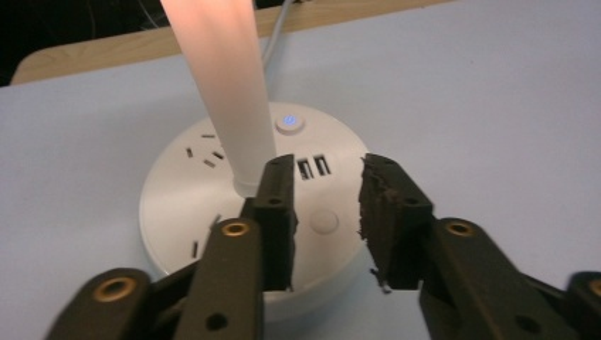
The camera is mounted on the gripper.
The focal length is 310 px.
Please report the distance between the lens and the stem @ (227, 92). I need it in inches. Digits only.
3.8

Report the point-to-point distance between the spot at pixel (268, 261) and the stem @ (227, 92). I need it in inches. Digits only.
2.1

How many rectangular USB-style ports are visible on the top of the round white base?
There are two rectangular USB-style ports visible.

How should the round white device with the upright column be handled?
It should be moved gently and kept upright, with care taken not to pull on its attached cable or strain the column.

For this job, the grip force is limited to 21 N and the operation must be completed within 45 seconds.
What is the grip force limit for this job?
The grip force limit is 21 N.

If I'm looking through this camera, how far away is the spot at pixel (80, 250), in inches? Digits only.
6.5

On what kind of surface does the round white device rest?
It rests on a flat, pale bluish-grey surface with a wooden strip beyond its far edge.

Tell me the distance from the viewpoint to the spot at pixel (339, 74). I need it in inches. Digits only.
9.7

